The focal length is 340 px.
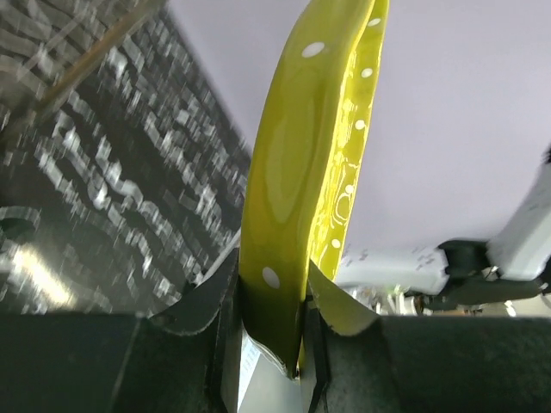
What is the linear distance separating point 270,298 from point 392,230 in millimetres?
819

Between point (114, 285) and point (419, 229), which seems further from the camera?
point (419, 229)

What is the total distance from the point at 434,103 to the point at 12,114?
71.2 centimetres

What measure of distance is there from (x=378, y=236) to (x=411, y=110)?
0.328 metres

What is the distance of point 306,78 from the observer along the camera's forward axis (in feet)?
0.281

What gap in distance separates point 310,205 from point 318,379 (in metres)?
0.040

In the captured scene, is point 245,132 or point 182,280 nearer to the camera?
point 182,280

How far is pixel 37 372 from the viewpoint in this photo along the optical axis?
0.100 ft

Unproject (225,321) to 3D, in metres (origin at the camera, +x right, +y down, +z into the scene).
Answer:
(-0.010, 0.022, 0.066)

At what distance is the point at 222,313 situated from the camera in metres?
0.077

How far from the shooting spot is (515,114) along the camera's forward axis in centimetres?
67.5

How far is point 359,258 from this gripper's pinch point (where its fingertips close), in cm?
41.4

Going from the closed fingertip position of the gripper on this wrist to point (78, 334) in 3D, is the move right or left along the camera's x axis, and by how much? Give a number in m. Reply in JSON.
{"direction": "left", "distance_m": 0.018}

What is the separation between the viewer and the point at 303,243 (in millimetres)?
89

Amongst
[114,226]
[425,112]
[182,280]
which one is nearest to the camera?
[114,226]

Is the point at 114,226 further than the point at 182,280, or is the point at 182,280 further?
the point at 182,280

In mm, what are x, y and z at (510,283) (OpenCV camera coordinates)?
(345, 109, 490)

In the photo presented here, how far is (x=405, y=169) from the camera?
2.549 ft

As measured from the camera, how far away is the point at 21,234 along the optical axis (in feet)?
1.051

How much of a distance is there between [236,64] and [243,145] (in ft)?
0.593

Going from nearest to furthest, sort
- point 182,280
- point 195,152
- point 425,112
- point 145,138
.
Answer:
point 182,280 < point 145,138 < point 195,152 < point 425,112

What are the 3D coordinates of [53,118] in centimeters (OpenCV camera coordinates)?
(-26.3, -10.8, 39.1)

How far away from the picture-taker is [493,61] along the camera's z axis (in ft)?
2.102

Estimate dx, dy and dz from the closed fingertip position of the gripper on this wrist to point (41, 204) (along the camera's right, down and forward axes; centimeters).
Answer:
(-24.3, -2.5, 19.7)

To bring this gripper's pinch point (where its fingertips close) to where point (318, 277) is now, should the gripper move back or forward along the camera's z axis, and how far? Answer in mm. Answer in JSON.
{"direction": "back", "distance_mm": 46}

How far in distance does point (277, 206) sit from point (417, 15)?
712 mm

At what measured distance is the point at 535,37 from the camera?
61.0 cm
